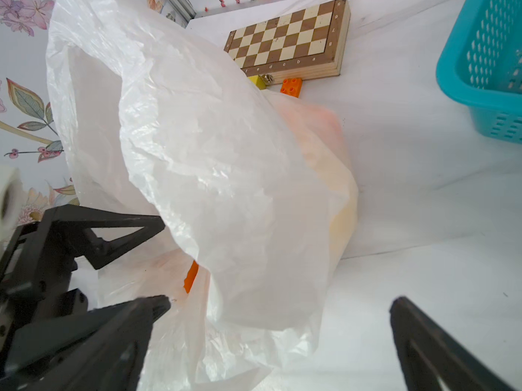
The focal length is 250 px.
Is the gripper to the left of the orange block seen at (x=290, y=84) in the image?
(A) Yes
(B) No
(A) Yes

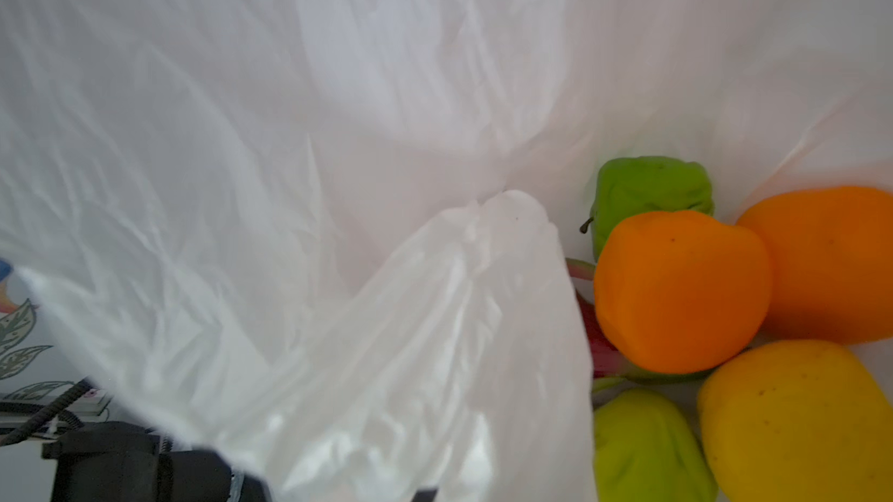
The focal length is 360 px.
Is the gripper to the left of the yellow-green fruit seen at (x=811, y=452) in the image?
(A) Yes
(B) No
(A) Yes

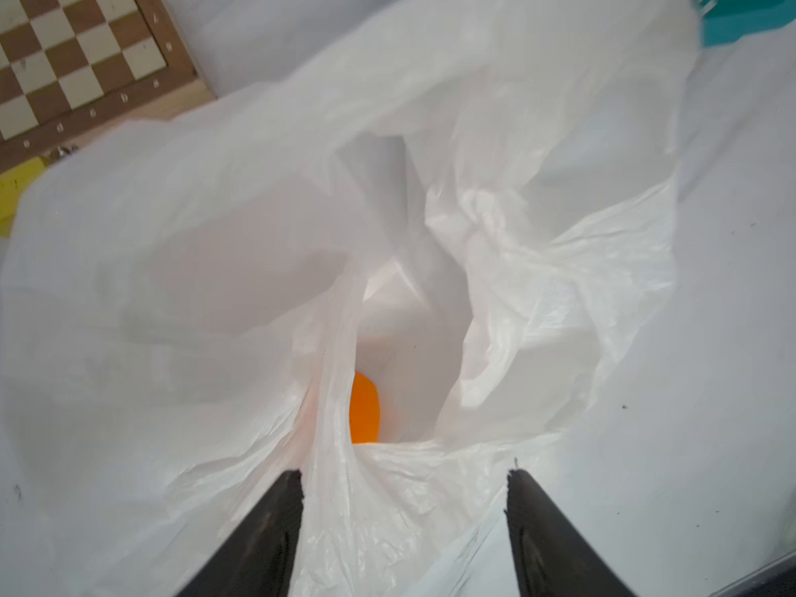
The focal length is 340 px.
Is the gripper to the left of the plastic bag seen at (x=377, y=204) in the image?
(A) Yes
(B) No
(B) No

